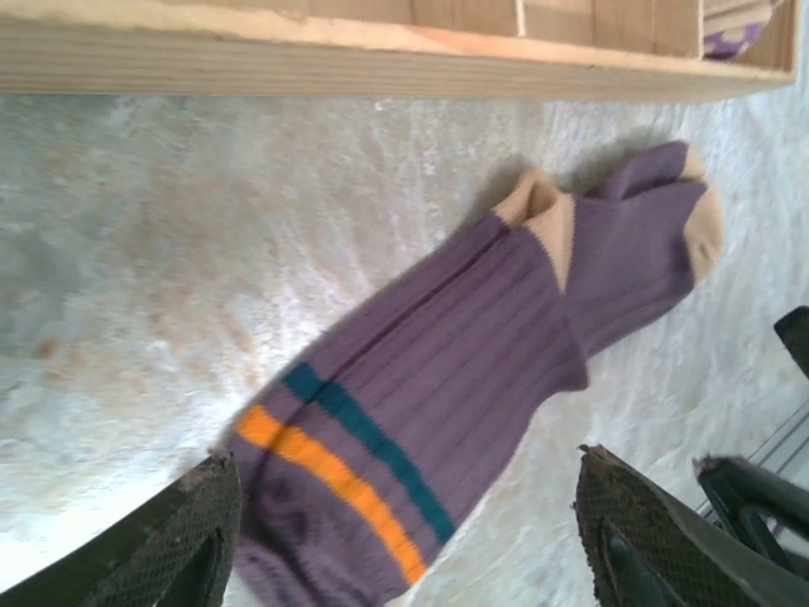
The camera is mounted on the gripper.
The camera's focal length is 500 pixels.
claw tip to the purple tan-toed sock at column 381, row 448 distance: 8.3 centimetres
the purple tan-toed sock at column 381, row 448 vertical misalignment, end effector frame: 5.3 centimetres down
